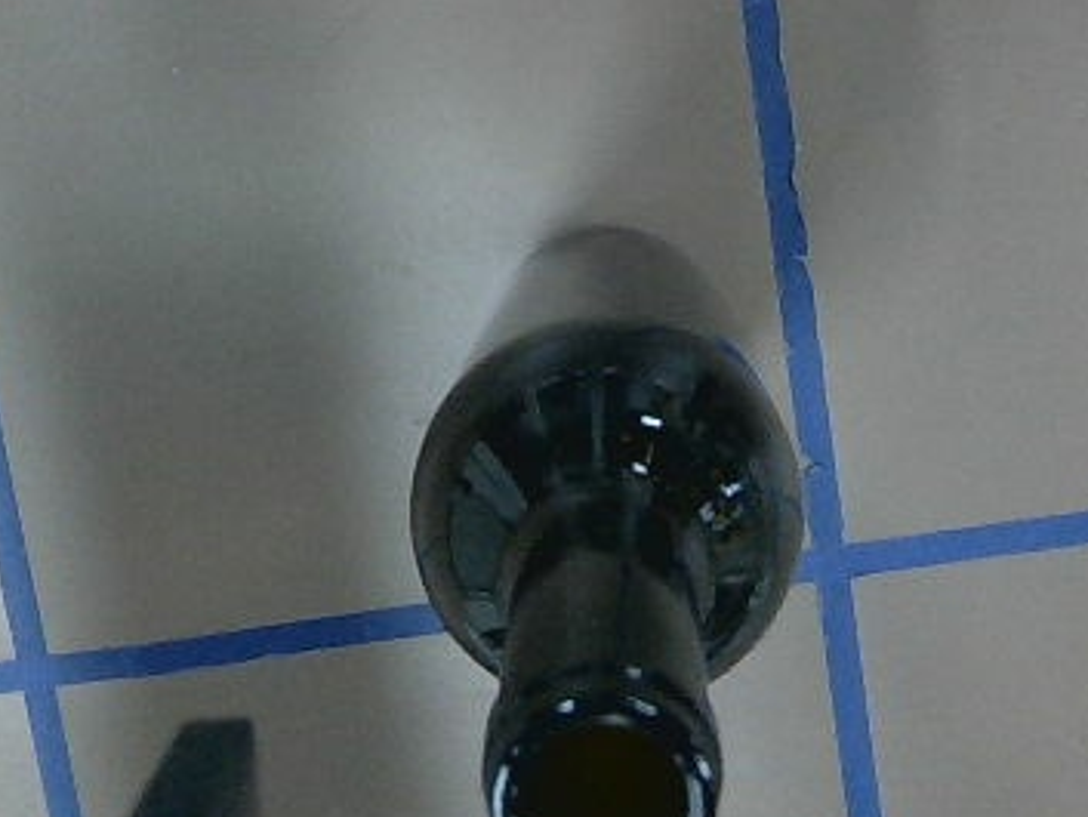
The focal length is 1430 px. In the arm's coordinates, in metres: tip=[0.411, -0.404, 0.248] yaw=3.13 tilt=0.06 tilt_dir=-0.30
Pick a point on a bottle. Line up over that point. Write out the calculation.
Bottle: pixel (602, 522)
Spot straight below the gripper: (680, 713)
Error right in the picture ≈ -0.011 m
Error up in the picture ≈ 0.006 m
Picture right, in the arm's axes = (cos(yaw), sin(yaw)) = (cos(3.13), sin(3.13)) = (-1.000, 0.012)
Picture up, in the arm's axes = (-sin(yaw), cos(yaw)) = (-0.012, -1.000)
Move = error right · picture right + error up · picture up = -0.011 · (-1.000, 0.012) + 0.006 · (-0.012, -1.000) = (0.011, -0.006) m
Target = tip + move = (0.411, -0.404) + (0.011, -0.006) = (0.422, -0.410) m
Length of the move = √(0.011² + (-0.006)²) = 0.013 m
Lined up already (within 0.02 m)? 0.013 < 0.02, so yes
